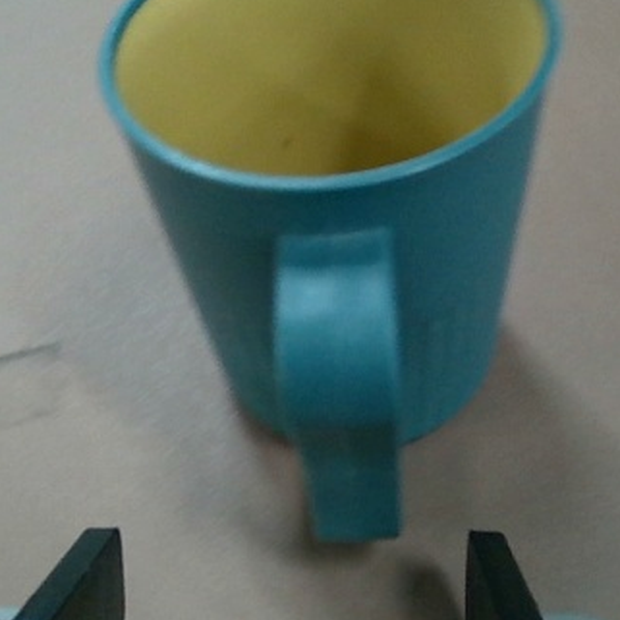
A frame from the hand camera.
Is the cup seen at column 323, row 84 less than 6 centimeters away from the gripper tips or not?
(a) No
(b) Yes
a
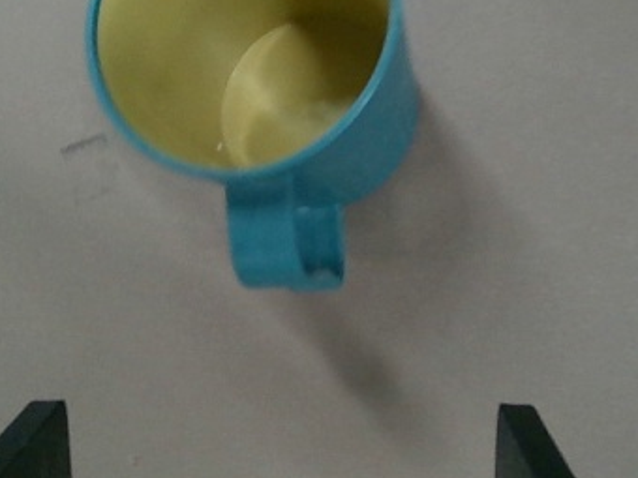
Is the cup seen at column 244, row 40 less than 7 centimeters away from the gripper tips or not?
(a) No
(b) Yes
a
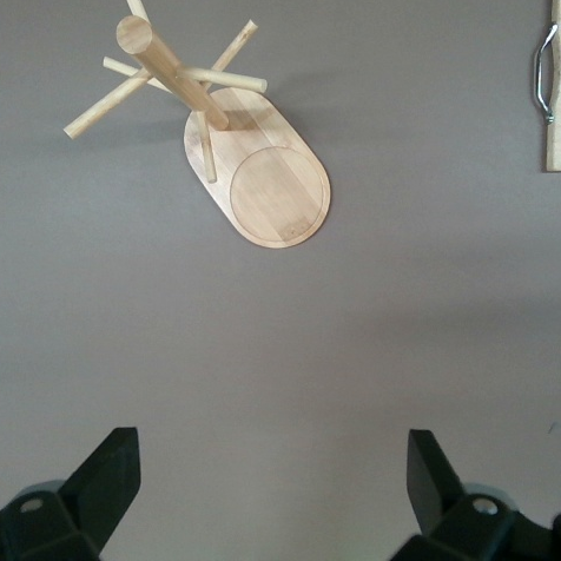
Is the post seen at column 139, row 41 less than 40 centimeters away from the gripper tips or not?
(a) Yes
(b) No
a
